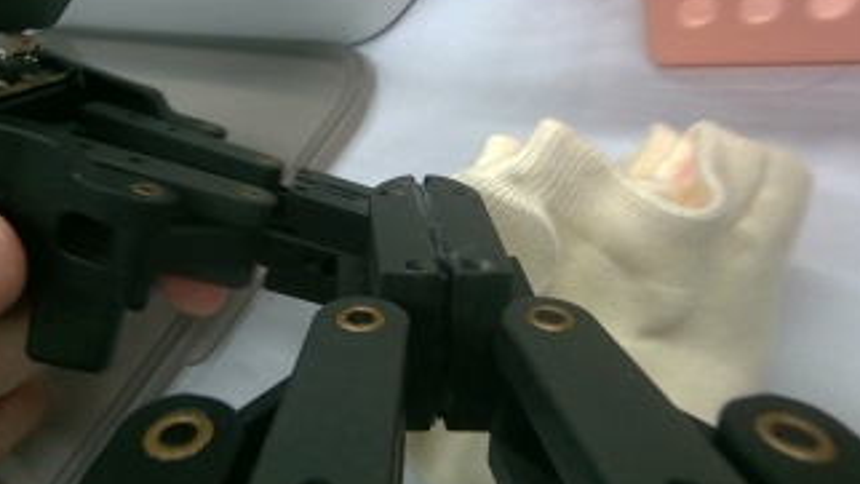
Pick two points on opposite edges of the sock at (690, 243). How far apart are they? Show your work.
Physical size ≈ 5.1 cm
Opposite edges: (542, 124), (777, 314)
Size in the image = √((777 − 542)² + (314 − 124)²) = 302 px
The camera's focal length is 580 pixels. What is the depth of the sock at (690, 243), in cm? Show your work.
Depth = focal length × physical size ÷ size in the image = 580 × 5.1 ÷ 302 = 9.8 cm
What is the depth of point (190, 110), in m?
0.27
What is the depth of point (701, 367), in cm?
9.7
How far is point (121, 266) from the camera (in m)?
0.10
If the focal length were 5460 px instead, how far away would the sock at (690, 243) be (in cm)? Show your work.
Depth = focal length × physical size ÷ size in the image = 5460 × 5.1 ÷ 302 = 92.2 cm
